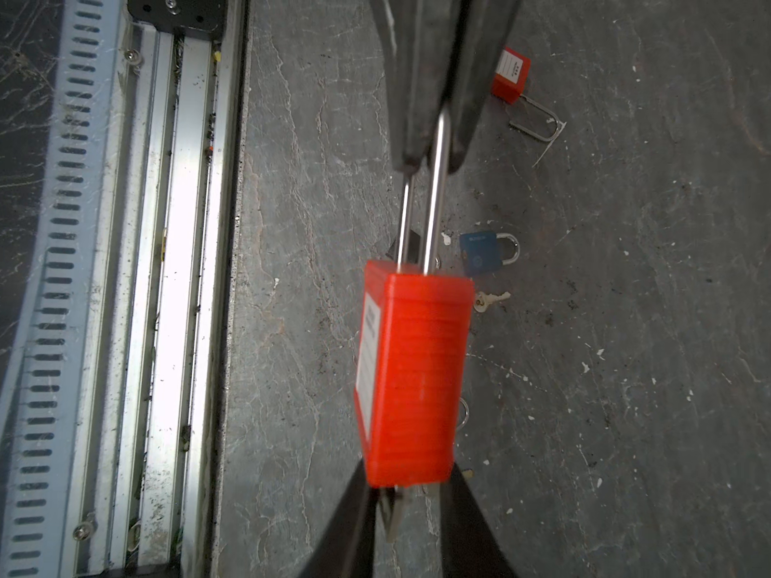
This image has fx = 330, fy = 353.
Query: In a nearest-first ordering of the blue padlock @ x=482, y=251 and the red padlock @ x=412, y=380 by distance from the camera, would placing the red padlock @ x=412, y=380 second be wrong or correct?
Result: wrong
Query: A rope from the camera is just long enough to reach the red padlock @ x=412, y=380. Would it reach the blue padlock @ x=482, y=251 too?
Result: no
